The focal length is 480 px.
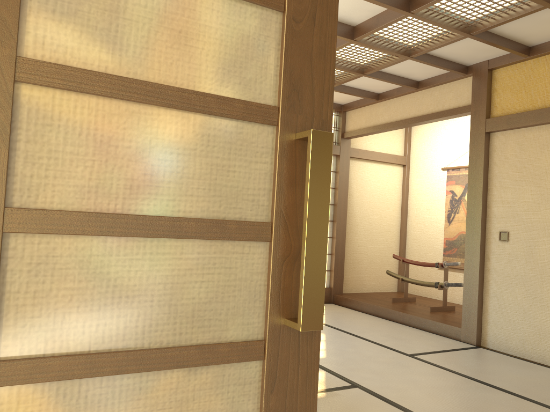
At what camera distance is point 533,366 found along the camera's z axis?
4248 mm

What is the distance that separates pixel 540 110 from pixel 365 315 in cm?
322

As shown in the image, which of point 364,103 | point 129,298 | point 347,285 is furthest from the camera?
point 347,285

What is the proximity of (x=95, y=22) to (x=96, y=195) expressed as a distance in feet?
0.73

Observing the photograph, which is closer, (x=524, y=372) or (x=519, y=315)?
(x=524, y=372)

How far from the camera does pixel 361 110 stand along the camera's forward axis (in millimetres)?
6924

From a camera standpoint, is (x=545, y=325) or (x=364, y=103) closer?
(x=545, y=325)

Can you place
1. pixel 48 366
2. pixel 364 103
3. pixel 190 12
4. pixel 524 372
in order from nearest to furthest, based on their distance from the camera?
pixel 48 366, pixel 190 12, pixel 524 372, pixel 364 103

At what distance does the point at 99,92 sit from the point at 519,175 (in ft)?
16.0

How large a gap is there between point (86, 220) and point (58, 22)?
248 millimetres

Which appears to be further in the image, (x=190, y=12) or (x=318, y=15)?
(x=318, y=15)

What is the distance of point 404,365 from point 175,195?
3.84 meters

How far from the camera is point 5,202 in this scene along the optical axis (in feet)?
1.85

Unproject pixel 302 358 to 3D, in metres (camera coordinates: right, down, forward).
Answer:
(0.04, 0.24, 0.75)

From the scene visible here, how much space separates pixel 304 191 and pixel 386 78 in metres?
5.25

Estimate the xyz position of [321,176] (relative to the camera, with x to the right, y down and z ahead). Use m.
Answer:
(0.07, -0.04, 0.72)

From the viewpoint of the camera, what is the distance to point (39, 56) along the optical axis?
0.58 meters

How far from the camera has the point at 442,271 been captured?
7.13m

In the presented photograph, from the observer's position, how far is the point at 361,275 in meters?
7.46

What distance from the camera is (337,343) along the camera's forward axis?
4677 mm

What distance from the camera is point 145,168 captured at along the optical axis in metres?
0.64

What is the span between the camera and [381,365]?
4008mm

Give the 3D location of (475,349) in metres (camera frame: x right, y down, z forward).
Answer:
(1.99, 1.43, 4.74)
